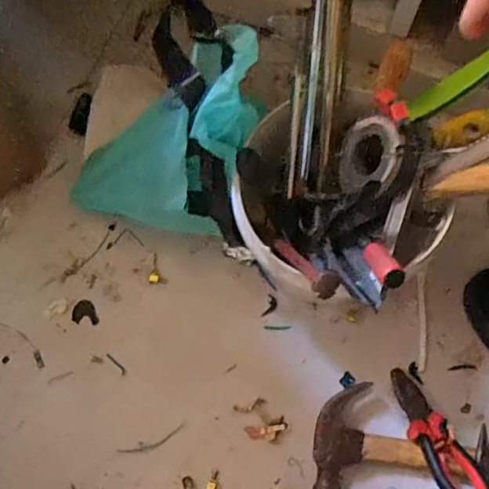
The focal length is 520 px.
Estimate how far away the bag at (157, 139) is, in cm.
57.4
